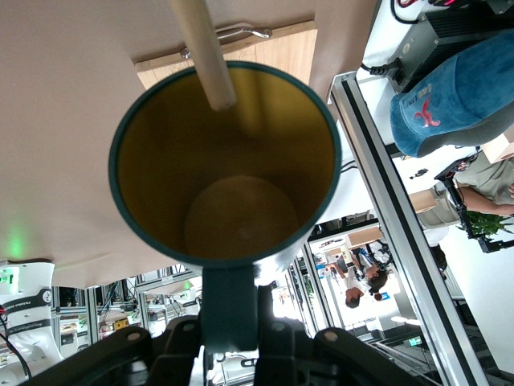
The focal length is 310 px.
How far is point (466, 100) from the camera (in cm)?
43.5
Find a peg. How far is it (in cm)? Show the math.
Pixel: (205, 52)
Opposite edges: (191, 57), (220, 46)
Size in pixels = sqrt((220 - 191)^2 + (57 - 46)^2) = 31 px
Physical size: about 1.0 cm
Distance = focal length * physical size / size in pixels = 310 * 1.0 / 31 = 10.0 cm
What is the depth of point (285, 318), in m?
0.126
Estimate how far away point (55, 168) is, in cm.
55.7
